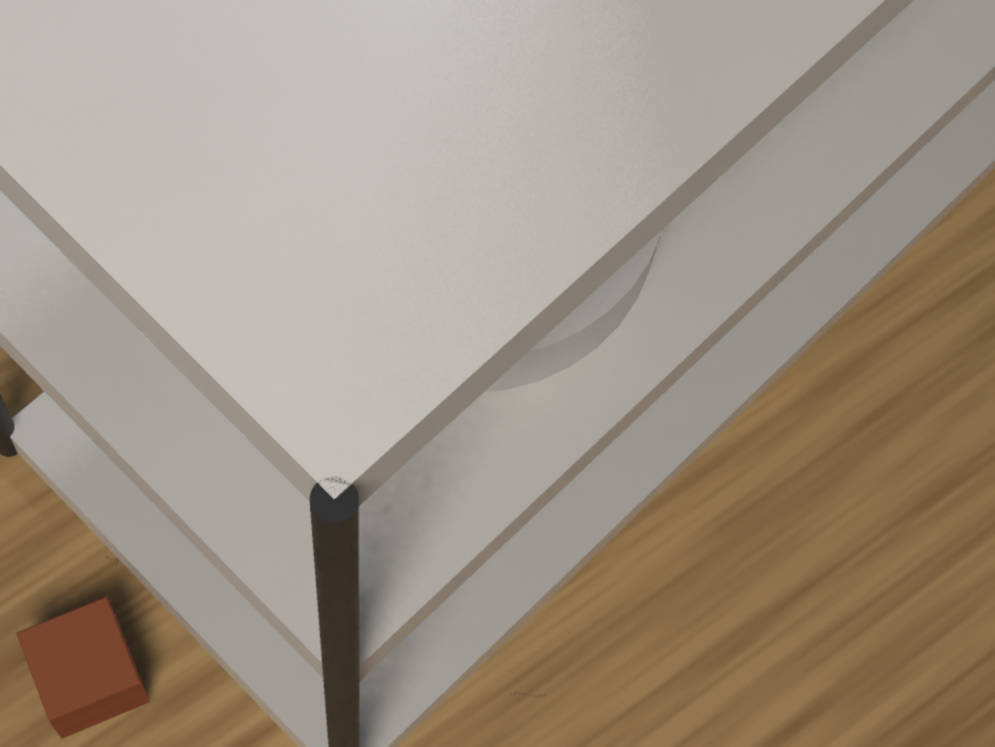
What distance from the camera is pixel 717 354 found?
69.1 centimetres

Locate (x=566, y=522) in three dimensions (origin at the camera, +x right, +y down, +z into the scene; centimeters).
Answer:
(2.3, 4.9, 66.6)

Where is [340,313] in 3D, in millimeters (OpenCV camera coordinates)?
(-29, -11, 369)

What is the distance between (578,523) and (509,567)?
0.090 feet

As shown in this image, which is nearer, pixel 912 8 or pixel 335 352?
pixel 335 352

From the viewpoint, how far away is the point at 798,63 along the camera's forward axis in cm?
39.5

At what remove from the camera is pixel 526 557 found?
66.1 cm

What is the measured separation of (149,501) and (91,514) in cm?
1.9

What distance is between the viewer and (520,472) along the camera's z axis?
1.693ft

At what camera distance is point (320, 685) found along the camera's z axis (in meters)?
0.641

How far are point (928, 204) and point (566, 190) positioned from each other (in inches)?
14.37

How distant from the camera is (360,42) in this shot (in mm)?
390

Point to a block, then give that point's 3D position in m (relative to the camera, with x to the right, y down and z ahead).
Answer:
[83,667], at (-0.128, 0.091, 0.626)

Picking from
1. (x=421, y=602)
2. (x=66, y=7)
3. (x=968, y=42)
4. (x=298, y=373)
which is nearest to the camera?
(x=298, y=373)

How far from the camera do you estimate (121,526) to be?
65.6 cm

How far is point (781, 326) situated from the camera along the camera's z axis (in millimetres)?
697

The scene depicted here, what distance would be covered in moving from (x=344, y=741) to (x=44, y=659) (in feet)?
0.434

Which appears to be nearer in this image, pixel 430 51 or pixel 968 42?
pixel 430 51
